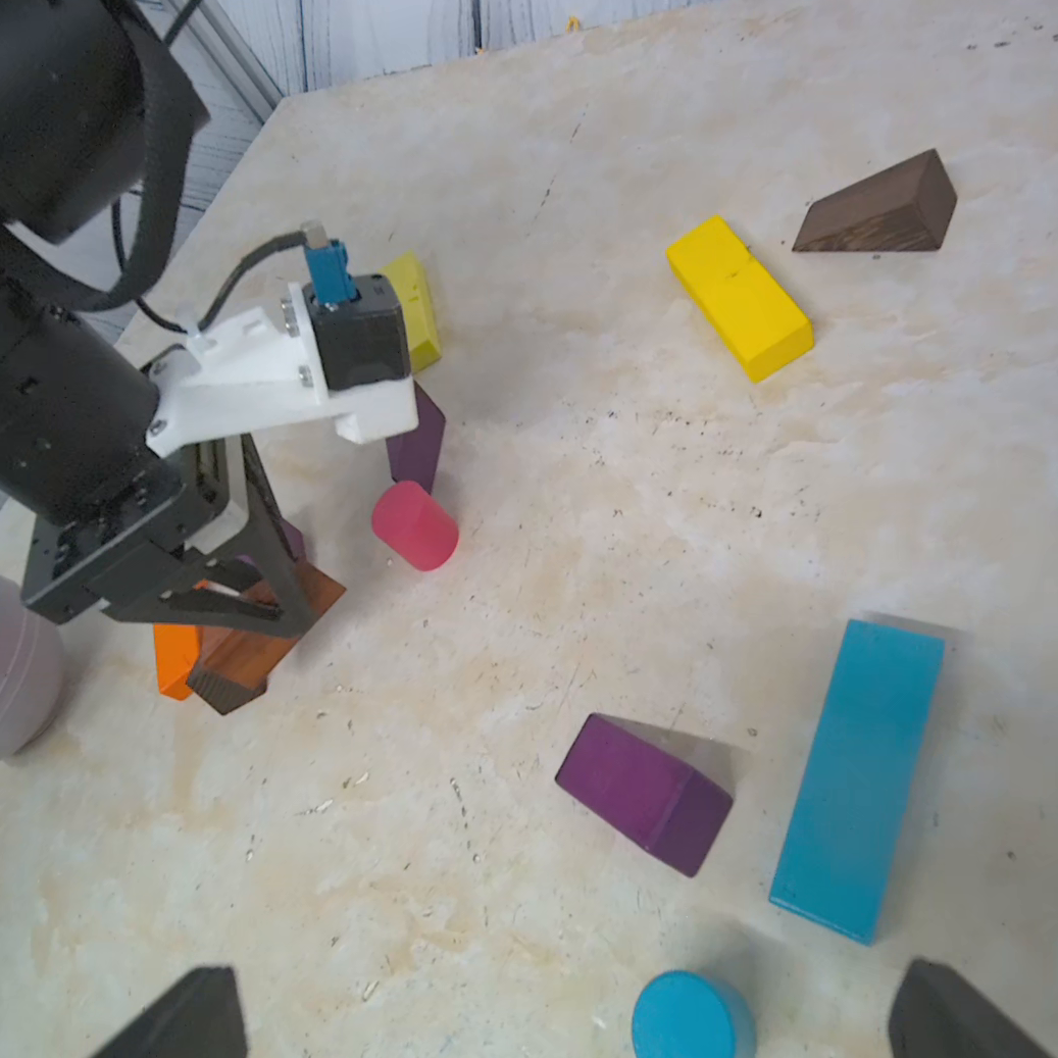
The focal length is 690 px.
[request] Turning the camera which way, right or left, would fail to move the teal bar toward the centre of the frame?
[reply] left
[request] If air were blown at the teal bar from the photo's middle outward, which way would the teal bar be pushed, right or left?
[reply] right
